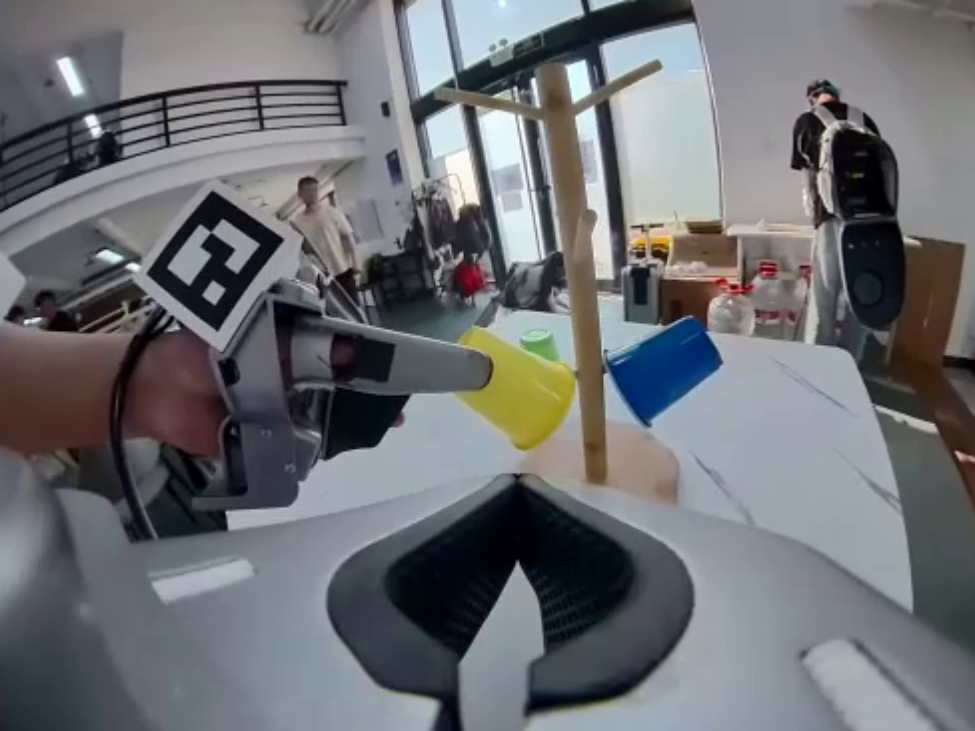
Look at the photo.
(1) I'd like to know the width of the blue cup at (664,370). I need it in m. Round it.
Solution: 0.05 m
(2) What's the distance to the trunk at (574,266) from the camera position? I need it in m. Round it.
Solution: 0.20 m
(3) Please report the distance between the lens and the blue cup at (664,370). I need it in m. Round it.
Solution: 0.21 m
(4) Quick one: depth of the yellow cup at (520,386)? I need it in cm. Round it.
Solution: 19 cm
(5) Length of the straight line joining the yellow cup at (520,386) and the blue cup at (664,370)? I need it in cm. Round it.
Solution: 11 cm
